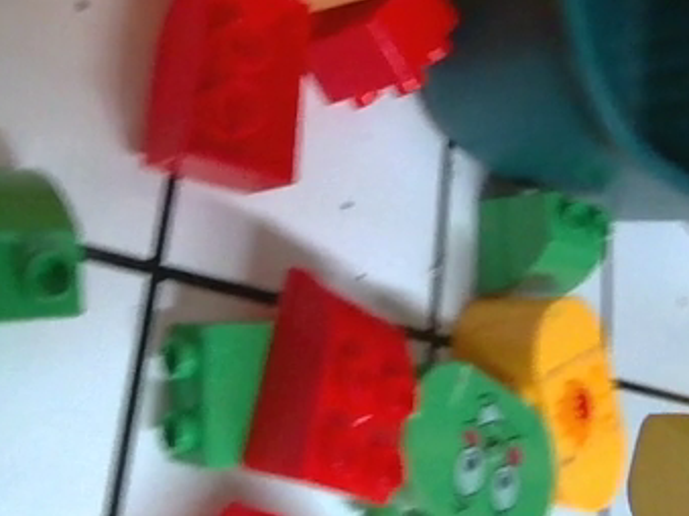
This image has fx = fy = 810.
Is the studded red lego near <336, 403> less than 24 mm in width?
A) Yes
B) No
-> B)
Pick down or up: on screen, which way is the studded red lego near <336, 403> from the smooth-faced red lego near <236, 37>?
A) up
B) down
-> B)
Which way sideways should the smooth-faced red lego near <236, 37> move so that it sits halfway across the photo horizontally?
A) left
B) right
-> B)
